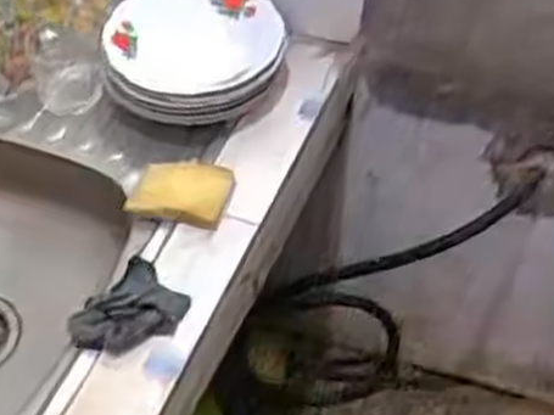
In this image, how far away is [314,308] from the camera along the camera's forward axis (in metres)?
1.555

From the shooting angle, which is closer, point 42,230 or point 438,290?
point 42,230

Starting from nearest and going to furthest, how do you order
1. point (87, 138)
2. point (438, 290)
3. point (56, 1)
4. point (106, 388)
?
point (106, 388) < point (87, 138) < point (56, 1) < point (438, 290)

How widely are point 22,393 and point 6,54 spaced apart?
397mm

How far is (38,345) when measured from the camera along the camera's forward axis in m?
1.104

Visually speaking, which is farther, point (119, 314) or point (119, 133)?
point (119, 133)

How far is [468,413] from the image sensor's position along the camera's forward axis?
1665 mm

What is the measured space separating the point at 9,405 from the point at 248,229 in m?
0.350

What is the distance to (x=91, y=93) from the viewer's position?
3.702ft

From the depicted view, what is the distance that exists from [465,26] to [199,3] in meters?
0.320

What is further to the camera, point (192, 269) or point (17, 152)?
point (17, 152)

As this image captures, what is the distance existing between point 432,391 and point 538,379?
8.56 inches

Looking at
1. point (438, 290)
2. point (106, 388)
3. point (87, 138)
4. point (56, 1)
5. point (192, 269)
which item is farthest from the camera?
point (438, 290)

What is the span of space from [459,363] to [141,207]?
86.4 centimetres

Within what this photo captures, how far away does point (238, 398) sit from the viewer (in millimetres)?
1597

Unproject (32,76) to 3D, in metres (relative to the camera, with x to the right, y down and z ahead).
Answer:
(-0.290, -0.156, 1.126)

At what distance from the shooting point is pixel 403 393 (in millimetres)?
1672

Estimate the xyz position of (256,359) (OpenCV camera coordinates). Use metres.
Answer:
(-0.035, 0.249, 1.597)

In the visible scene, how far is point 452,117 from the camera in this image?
1282 mm

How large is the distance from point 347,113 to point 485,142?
19.9 cm

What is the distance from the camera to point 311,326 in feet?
5.192

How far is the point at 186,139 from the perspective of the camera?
3.701 ft

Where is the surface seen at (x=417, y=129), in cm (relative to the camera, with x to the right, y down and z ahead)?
(18.2, -10.3, 130.1)
